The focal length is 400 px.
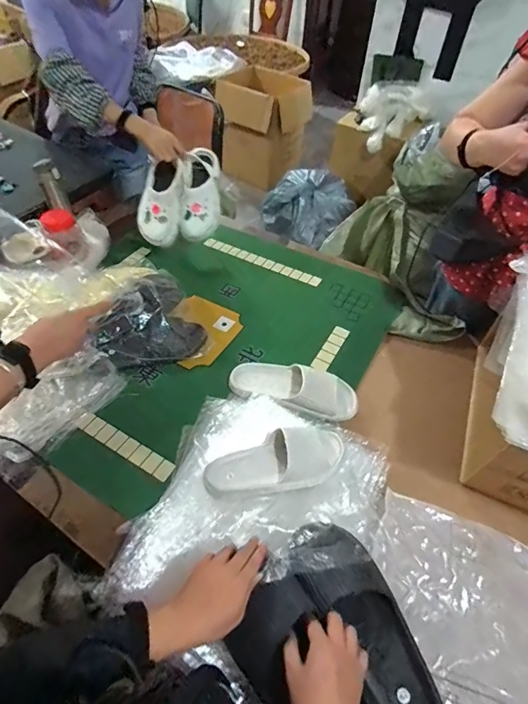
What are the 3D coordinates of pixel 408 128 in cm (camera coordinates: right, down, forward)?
(73.7, -114.0, 203.9)

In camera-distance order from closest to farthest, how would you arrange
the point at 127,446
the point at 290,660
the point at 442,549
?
the point at 290,660 < the point at 442,549 < the point at 127,446

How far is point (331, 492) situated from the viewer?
0.688m

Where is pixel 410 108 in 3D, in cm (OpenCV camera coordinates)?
(74.0, -123.0, 201.6)

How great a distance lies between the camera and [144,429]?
85.2cm

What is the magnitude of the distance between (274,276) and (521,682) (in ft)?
3.103

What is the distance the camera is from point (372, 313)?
1.011 metres

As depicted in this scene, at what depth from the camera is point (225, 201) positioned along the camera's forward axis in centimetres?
163.0

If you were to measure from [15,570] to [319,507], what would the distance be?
1.740 ft

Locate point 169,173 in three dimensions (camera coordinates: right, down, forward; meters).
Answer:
(-0.249, -0.469, 1.049)

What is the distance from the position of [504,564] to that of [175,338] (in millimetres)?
750

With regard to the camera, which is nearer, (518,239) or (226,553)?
(226,553)

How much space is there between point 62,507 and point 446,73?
7.720ft

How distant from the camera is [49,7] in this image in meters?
0.982

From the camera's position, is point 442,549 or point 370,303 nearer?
point 442,549

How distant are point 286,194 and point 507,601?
6.226ft

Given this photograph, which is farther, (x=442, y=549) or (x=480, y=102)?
(x=480, y=102)

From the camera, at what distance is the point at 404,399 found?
2.829 feet

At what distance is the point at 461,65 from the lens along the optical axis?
6.067 feet

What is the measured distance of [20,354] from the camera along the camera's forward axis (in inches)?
22.35

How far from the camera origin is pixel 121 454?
78.5cm

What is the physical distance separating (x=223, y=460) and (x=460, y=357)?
58.8 cm

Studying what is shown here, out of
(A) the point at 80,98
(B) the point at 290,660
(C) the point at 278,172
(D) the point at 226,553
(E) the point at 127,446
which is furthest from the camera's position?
(C) the point at 278,172
